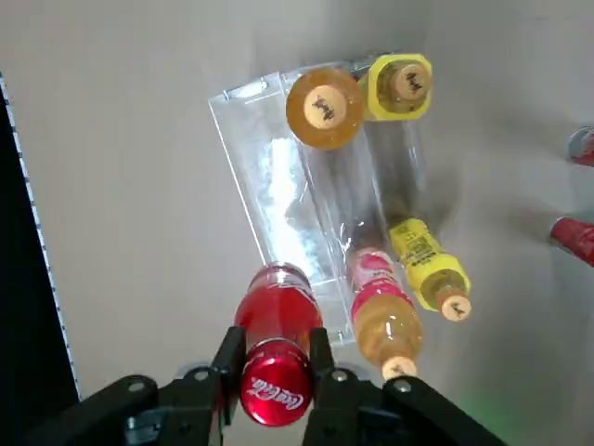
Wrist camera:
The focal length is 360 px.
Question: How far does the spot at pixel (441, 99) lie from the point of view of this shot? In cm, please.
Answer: 51 centimetres

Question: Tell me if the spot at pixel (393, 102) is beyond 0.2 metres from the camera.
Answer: yes

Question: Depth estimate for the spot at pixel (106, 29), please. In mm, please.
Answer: 513 millimetres

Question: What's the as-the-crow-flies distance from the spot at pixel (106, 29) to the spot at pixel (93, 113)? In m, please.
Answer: 0.12 metres

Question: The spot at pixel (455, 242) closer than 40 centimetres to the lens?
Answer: no

